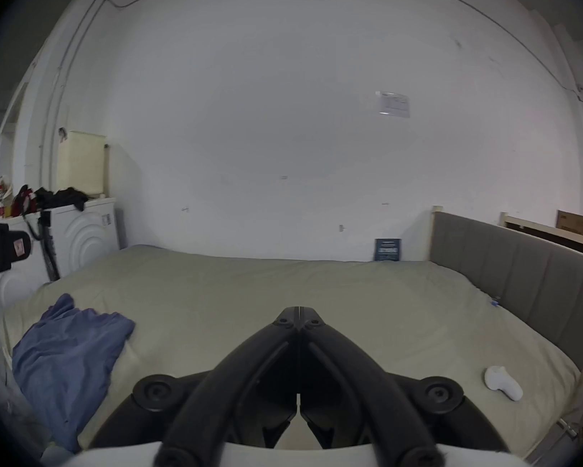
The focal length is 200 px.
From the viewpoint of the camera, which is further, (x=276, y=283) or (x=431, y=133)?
(x=431, y=133)

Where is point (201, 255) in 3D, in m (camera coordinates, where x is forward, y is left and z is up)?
(1.153, 0.544, -0.137)

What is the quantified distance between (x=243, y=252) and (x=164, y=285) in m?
0.554

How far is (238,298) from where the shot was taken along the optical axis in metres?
0.710

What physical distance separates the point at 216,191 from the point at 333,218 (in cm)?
70.7

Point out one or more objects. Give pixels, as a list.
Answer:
- blue shirt (68, 351)
- grey headboard (523, 281)

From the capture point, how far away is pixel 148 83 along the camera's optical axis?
99.1 centimetres

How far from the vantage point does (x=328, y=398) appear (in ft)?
0.221

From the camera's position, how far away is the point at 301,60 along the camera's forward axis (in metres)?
0.941

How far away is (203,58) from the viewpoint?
0.948m

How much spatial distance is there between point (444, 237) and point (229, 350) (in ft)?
3.717

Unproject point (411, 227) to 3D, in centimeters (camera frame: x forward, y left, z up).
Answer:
(113.1, -74.8, 3.1)

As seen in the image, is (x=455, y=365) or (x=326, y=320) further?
(x=326, y=320)

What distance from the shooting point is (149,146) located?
3.632 ft

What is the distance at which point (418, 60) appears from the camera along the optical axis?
864 mm

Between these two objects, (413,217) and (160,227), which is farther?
(160,227)

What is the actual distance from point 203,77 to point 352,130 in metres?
1.020

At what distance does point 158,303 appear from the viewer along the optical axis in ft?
2.005
